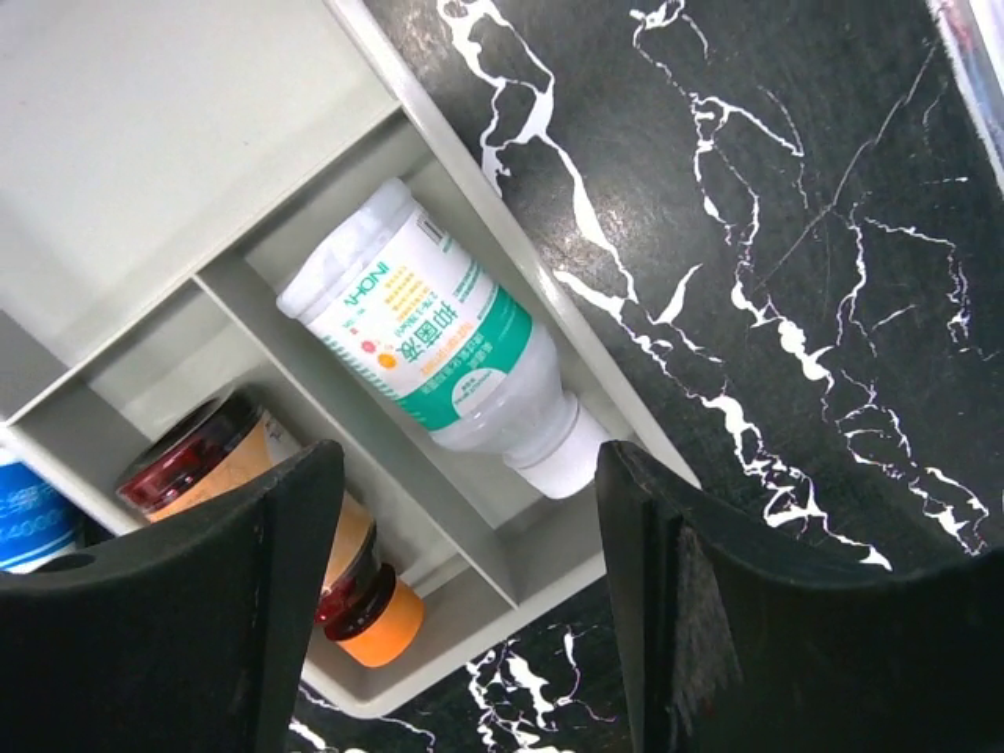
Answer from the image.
From this photo, how wide is the white bottle near (388, 291)? In centimeters, please.
4.0 centimeters.
What is the distance between the camera and the white bottle near (388, 291)? In centimeters, please.
14.2 centimeters.
